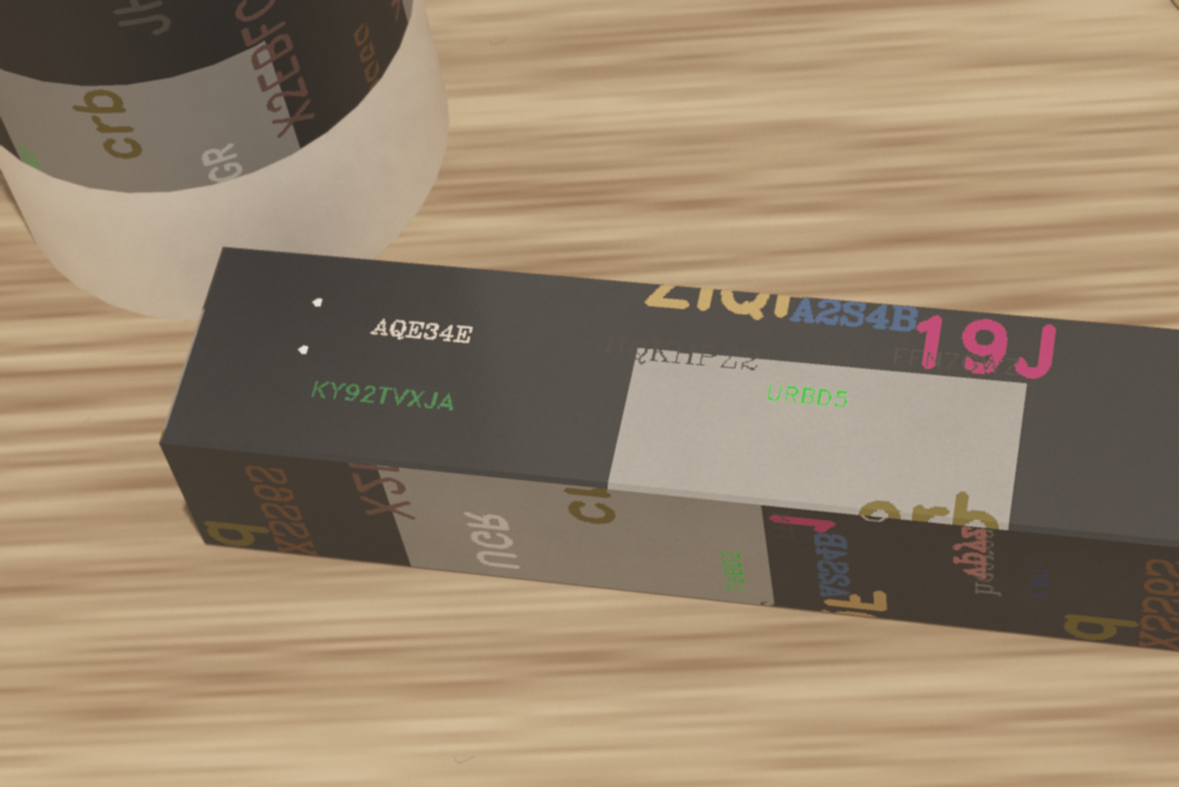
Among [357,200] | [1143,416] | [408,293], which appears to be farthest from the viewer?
[357,200]

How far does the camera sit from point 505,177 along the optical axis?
543 mm

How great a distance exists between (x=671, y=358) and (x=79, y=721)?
4.81 inches

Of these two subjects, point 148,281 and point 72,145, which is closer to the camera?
point 72,145

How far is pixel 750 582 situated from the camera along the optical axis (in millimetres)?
476

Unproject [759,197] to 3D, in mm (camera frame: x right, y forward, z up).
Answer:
(33, 533, 38)

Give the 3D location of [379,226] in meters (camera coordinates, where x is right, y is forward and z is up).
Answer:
(-0.040, 0.531, 0.032)

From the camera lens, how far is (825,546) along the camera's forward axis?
0.461 m

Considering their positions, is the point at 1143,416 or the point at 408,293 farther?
the point at 408,293

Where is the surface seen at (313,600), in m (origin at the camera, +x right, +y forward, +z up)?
(-0.049, 0.494, -0.037)

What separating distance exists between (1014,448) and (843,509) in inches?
1.18

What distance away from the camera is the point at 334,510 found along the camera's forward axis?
483 millimetres

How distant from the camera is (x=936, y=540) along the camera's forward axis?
0.452 metres

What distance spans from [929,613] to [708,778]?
4.7cm

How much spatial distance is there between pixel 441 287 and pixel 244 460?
0.046 meters

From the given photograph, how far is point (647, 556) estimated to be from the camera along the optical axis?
0.475 metres

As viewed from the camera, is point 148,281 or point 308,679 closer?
point 308,679

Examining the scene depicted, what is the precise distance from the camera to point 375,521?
1.586 feet

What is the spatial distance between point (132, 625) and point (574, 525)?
0.085m

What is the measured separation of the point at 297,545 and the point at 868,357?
0.357 ft

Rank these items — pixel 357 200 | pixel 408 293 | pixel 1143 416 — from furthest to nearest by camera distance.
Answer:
1. pixel 357 200
2. pixel 408 293
3. pixel 1143 416

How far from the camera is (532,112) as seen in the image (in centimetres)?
55.1

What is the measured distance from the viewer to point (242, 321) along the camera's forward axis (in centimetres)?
48.7
